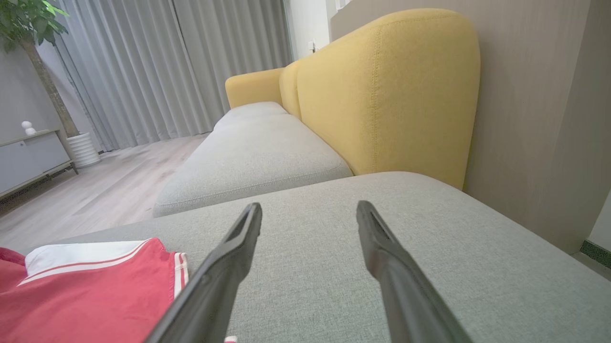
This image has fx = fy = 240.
**Question:** Depth estimate for the spot at <146, 85>, please. (Unit: centimeters)
**Answer:** Around 311.4cm.

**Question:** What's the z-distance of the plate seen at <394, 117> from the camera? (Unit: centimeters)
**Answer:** I'd need a view that shows the plate, and this one doesn't.

